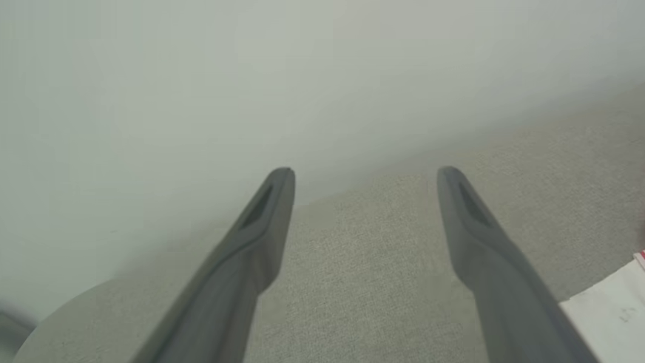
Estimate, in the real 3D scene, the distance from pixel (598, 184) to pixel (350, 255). About 0.266 metres, straight-line.
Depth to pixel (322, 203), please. About 0.456 metres from the camera.
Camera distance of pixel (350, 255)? Around 0.375 metres.
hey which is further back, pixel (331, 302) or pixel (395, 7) Pixel (395, 7), by depth.
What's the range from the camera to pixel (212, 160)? 0.598 metres.
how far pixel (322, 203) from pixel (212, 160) Around 0.230 metres, point to point.
